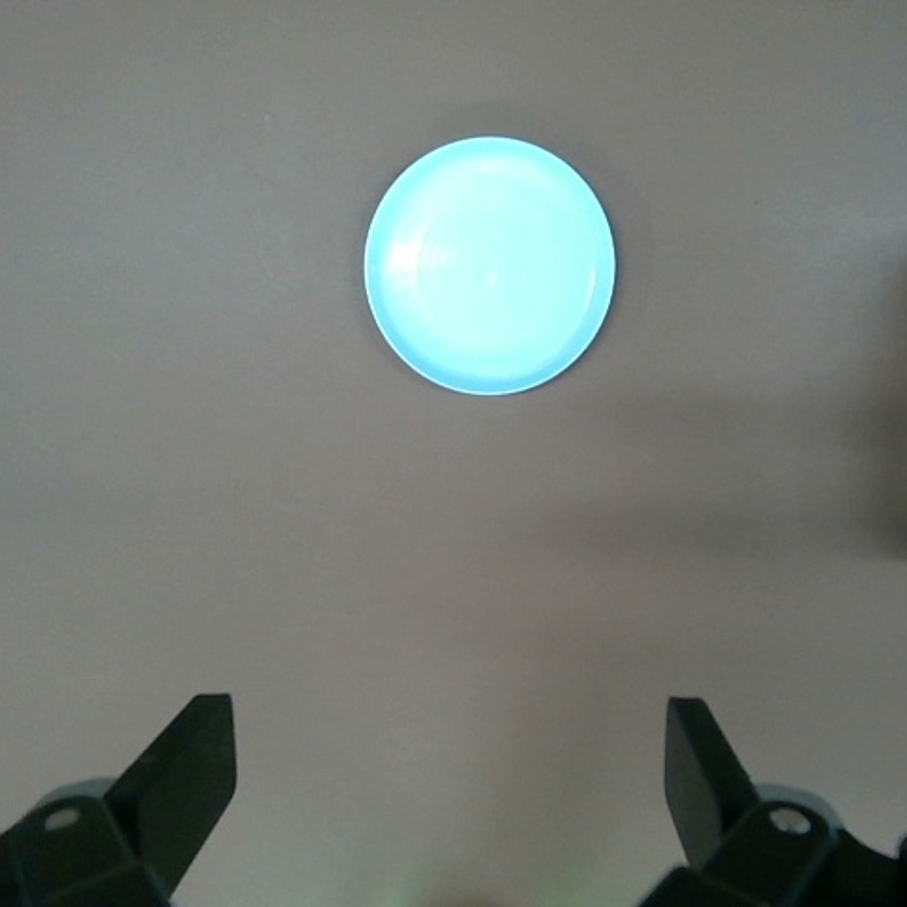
Q: What's the along-axis gap between the gripper tips and the blue plate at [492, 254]? (in cm)
A: 40.4 cm in the pointing direction.
Q: How much left-right adjustment before the fingers are lined up with the blue plate? (in cm)
A: 0.7 cm right.
Q: In the gripper's frame of reference, is the blue plate up or down from the jaws' axis, and how much? (in cm)
A: Just 18.4 cm up.
